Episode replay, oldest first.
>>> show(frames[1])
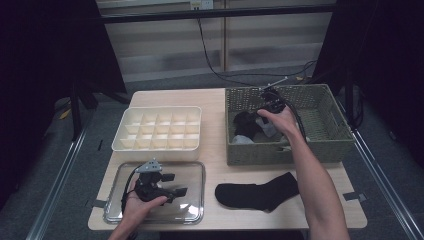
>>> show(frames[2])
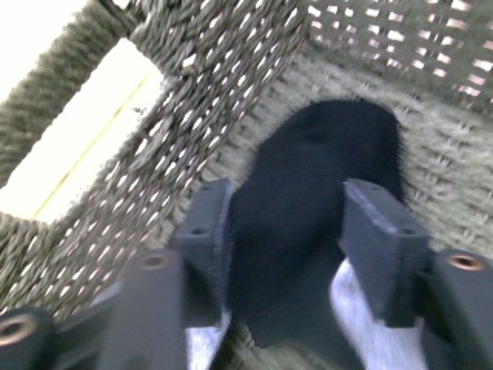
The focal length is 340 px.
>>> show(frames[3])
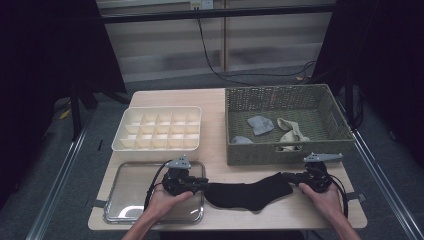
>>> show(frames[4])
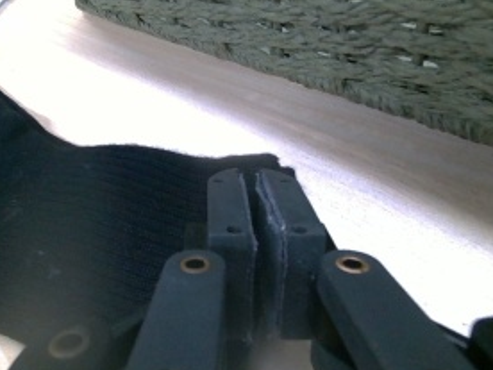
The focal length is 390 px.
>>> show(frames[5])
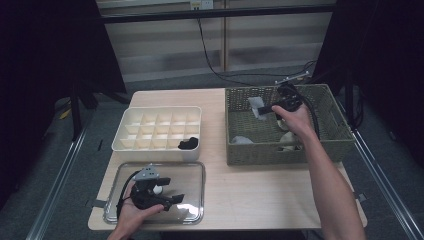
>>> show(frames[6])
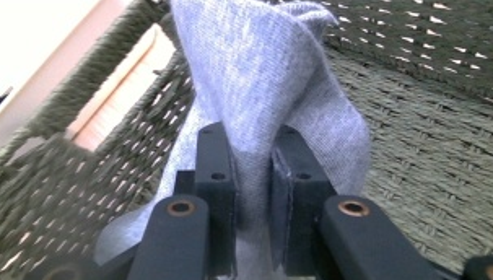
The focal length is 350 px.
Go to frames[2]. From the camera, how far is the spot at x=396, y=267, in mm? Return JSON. {"value_mm": 68}
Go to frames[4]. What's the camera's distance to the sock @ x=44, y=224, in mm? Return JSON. {"value_mm": 126}
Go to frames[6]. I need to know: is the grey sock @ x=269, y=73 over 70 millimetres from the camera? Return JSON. {"value": true}
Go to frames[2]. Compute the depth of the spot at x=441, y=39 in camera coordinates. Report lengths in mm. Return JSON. {"value_mm": 143}
